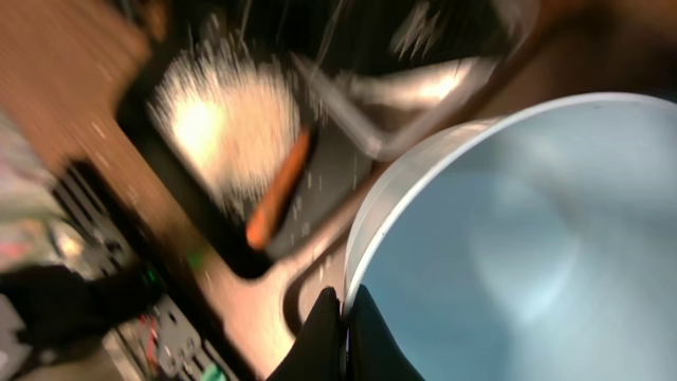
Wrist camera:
Depth comparison of the spot at (485, 318) and the spot at (275, 132): the farther is the spot at (275, 132).
Between the spot at (216, 356) and the spot at (25, 133), the distance is 43.2cm.
In terms of distance to the camera, between the spot at (216, 356) and the spot at (545, 290) the larger belongs to the spot at (216, 356).
From the look of it, the spot at (111, 26) is 43.9cm from the camera.
In this image, the depth of the spot at (68, 285) is roughly 32.0cm.
